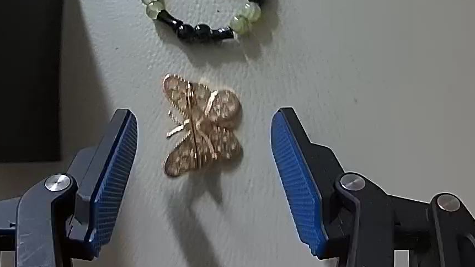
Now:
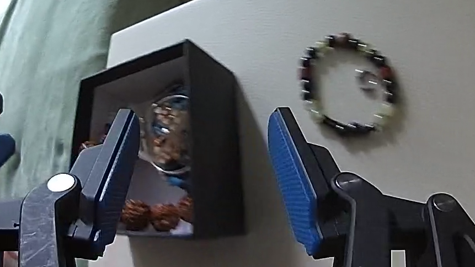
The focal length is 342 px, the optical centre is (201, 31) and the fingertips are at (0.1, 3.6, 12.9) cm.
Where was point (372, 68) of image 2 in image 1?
out of view
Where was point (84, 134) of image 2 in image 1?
out of view
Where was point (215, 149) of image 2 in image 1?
[28, 46]
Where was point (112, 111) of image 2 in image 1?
out of view
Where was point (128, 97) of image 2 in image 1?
out of view
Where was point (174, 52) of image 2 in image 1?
out of view
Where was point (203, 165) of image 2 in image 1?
out of view
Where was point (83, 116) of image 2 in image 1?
out of view
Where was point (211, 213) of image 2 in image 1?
[11, 130]
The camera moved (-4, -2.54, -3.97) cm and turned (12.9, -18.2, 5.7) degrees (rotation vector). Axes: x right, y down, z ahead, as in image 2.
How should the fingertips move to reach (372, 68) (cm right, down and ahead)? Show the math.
Same point in image 1: out of view, so can't triangulate
Depth by eye ≈ 18.3 cm
Right of the camera ≈ 10.1 cm
Down from the camera ≈ 2.2 cm
From the fingertips = (right, down, depth) - fingertips = (10.1, 2.2, 18.3) - (0.1, 3.6, 12.9) = (10.0, -1.4, 5.4) cm
Between the fingers? no
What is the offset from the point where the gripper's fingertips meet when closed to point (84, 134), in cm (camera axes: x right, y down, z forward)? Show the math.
Same point in image 1: out of view, so can't triangulate
Depth by eye ≈ 22.7 cm
Right of the camera ≈ -8.4 cm
Down from the camera ≈ 7.3 cm
From the fingertips = (right, down, depth) - fingertips = (-8.4, 7.3, 22.7) - (0.1, 3.6, 12.9) = (-8.5, 3.7, 9.8) cm
Between the fingers? no
